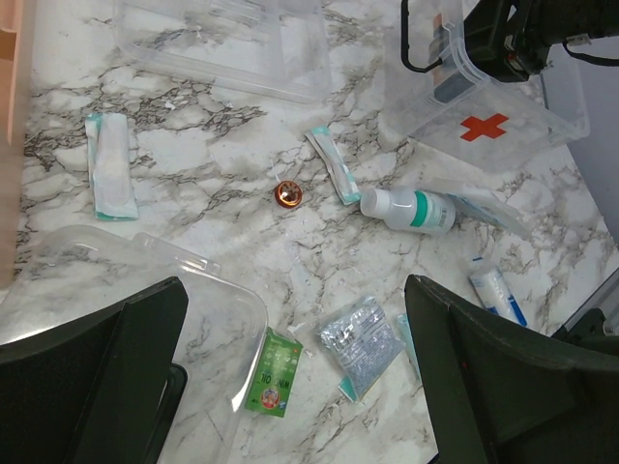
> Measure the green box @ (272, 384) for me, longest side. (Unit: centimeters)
about 5.7 centimeters
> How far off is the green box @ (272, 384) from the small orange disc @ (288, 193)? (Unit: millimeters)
about 168 millimeters
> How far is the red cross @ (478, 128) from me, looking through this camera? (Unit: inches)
about 16.9 inches
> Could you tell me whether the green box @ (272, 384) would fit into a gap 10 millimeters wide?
no
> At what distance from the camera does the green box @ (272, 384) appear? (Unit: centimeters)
about 28.8 centimeters
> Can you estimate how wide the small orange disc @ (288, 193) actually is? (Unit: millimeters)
about 26 millimeters
